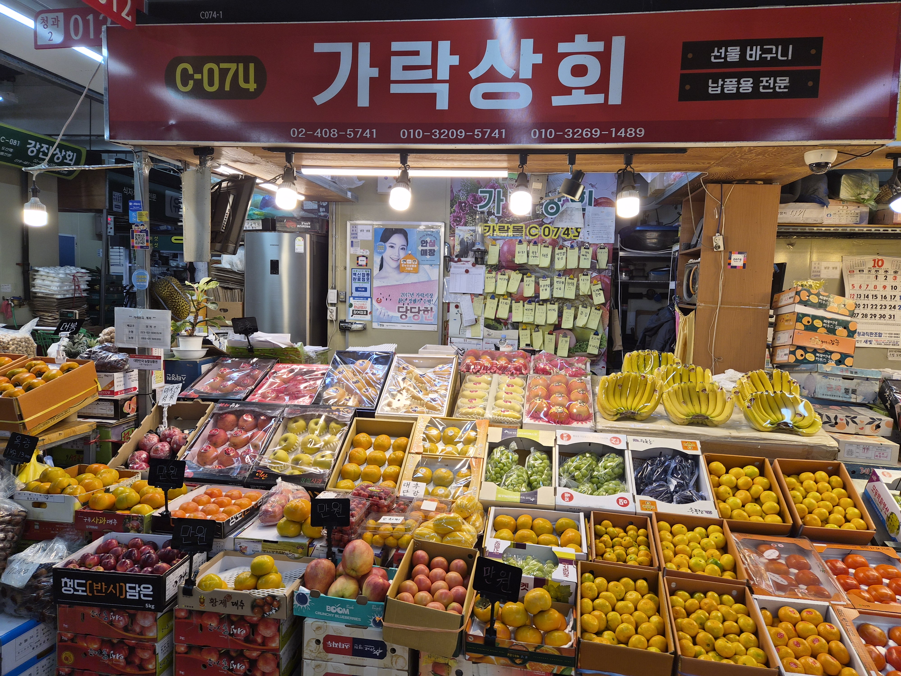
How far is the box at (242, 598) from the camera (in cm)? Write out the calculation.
Edges: (178, 587), (292, 601)
Real size: about 38.4 cm
Size in the image = sqrt((292 - 178)^2 + (601 - 587)^2) = 115 px
Focal length: about 600 px
Depth = focal length * real size / size in the image = 600 * 38.4 / 115 = 200.3 cm
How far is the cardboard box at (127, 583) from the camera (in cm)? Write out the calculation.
Edges: (57, 564), (186, 576)
Real size: about 45.7 cm
Size in the image = sqrt((186 - 57)^2 + (576 - 564)^2) = 130 px
Depth = focal length * real size / size in the image = 600 * 45.7 / 130 = 210.9 cm
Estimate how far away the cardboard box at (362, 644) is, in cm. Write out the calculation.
Edges: (303, 638), (409, 651)
Real size: about 35.5 cm
Size in the image = sqrt((409 - 303)^2 + (651 - 638)^2) = 107 px
Depth = focal length * real size / size in the image = 600 * 35.5 / 107 = 199.1 cm
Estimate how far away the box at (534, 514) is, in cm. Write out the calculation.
Edges: (484, 529), (586, 537)
Real size: about 36.9 cm
Size in the image = sqrt((586 - 484)^2 + (537 - 529)^2) = 102 px
Depth = focal length * real size / size in the image = 600 * 36.9 / 102 = 217.1 cm
